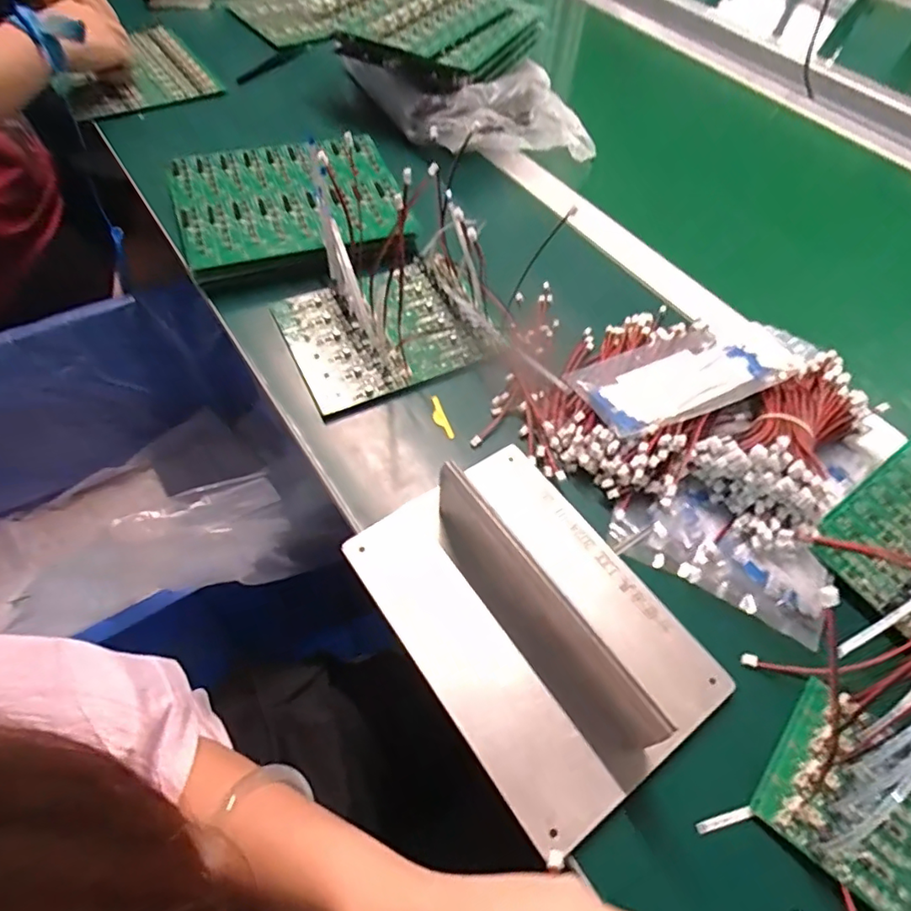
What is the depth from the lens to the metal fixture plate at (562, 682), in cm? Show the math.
Edges: (395, 509), (646, 779)
True size across the line of sight ≈ 20.8 cm
Size in the image = √((646 - 395)² + (779 - 509)²) = 369 px
Focal length ≈ 550 px
Distance from the camera = focal length × true size / size in the image = 550 × 20.8 / 369 = 31.0 cm
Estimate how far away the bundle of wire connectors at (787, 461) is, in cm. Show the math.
Edges: (711, 499), (863, 394)
True size across the line of sight ≈ 12.6 cm
Size in the image = √((863 - 711)² + (499 - 394)²) = 185 px
Distance from the camera = focal length × true size / size in the image = 550 × 12.6 / 185 = 37.5 cm
